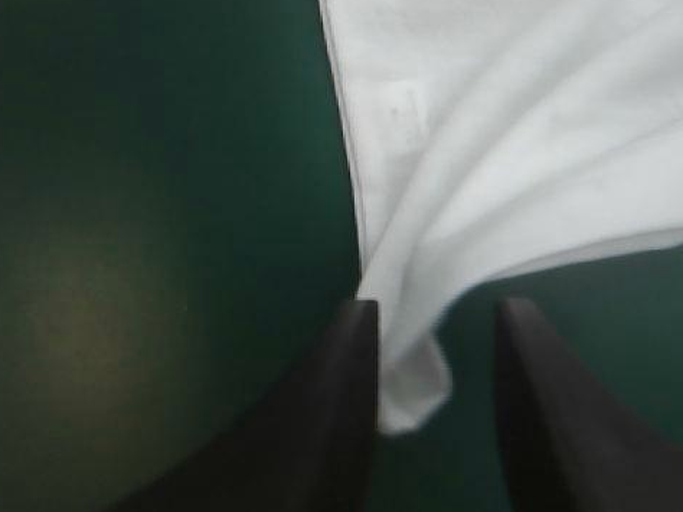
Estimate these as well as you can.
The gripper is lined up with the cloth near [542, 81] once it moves 1 inch to the right and 1 inch up.
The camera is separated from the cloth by 7 inches.
